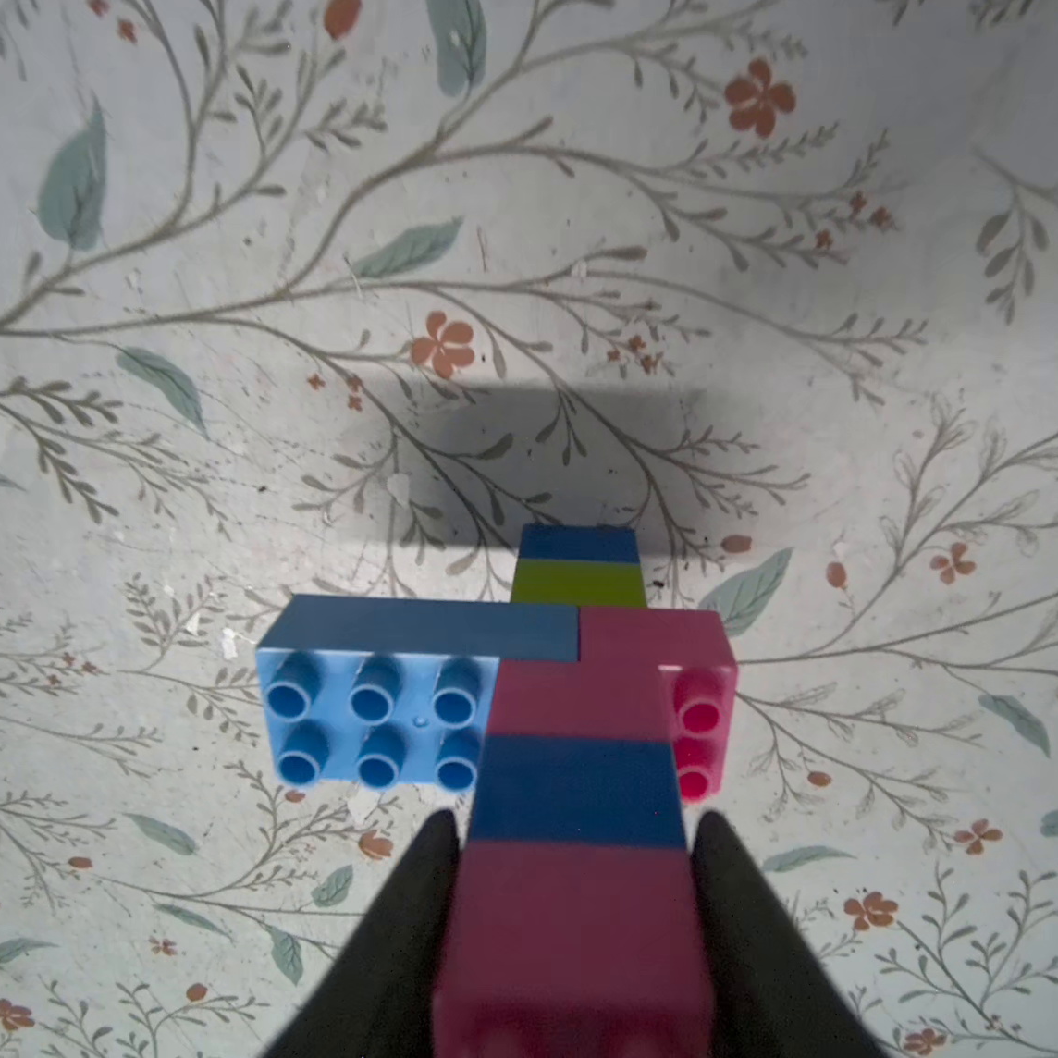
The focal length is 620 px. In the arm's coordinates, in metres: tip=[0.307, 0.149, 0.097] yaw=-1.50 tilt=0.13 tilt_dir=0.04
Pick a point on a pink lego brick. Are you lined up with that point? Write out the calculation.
Pink lego brick: pixel (551, 697)
Going straight down, the gripper lands at: (588, 571)
Error right in the picture: about -0.007 m
Error up in the picture: about 0.012 m (as if seen from straight overhead; perspective puts the point's pixel below the landing spot)
Picture right, in the arm's axes = (cos(yaw), sin(yaw)) = (cos(-1.50), sin(-1.50)) = (0.071, -0.997)
Picture up, in the arm's axes = (-sin(yaw), cos(yaw)) = (0.997, 0.071)
Move = error right * picture right + error up * picture up = -0.007 * (0.071, -0.997) + 0.012 * (0.997, 0.071) = (0.011, 0.008) m
New position = tip + move = (0.307, 0.149) + (0.011, 0.008) = (0.318, 0.157) m
Length of the move = sqrt(0.011^2 + 0.008^2) = 0.014 m
Lined up (within 0.02 m)? 0.014 < 0.02, so yes
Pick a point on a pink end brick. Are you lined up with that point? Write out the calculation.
Pink end brick: pixel (662, 639)
Going straight down, the gripper lands at: (588, 571)
Error right in the picture: about 0.015 m
Error up in the picture: about 0.012 m (as if seen from straight overhead; perspective puts the point's pixel below the landing spot)
Picture right, in the arm's axes = (cos(yaw), sin(yaw)) = (cos(-1.50), sin(-1.50)) = (0.071, -0.997)
Picture up, in the arm's axes = (-sin(yaw), cos(yaw)) = (0.997, 0.071)
Move = error right * picture right + error up * picture up = 0.015 * (0.071, -0.997) + 0.012 * (0.997, 0.071) = (0.013, -0.014) m
New position = tip + move = (0.307, 0.149) + (0.013, -0.014) = (0.320, 0.135) m
Length of the move = sqrt(0.013^2 + (-0.014)^2) = 0.019 m
Lined up (within 0.02 m)? 0.019 < 0.02, so yes
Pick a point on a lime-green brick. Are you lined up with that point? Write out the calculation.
Lime-green brick: pixel (546, 582)
Going straight down, the gripper lands at: (588, 571)
Error right in the picture: about -0.010 m
Error up in the picture: about 0.011 m
Picture right, in the arm's axes = (cos(yaw), sin(yaw)) = (cos(-1.50), sin(-1.50)) = (0.071, -0.997)
Picture up, in the arm's axes = (-sin(yaw), cos(yaw)) = (0.997, 0.071)
Move = error right * picture right + error up * picture up = -0.010 * (0.071, -0.997) + 0.011 * (0.997, 0.071) = (0.010, 0.011) m
New position = tip + move = (0.307, 0.149) + (0.010, 0.011) = (0.317, 0.160) m
Length of the move = sqrt(0.010^2 + 0.011^2) = 0.015 m
Lined up (within 0.02 m)? 0.015 < 0.02, so yes
